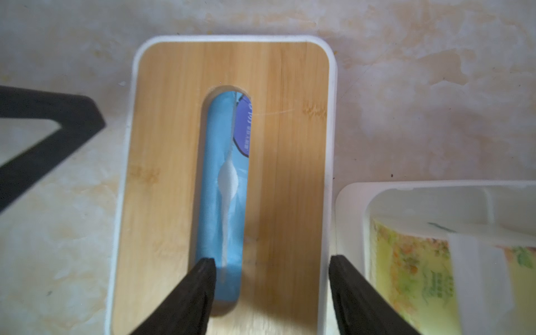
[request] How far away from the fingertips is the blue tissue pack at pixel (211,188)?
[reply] Approx. 5.5 centimetres
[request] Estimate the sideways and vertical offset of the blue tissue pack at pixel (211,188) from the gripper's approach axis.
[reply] 3.6 centimetres to the left, 2.5 centimetres up
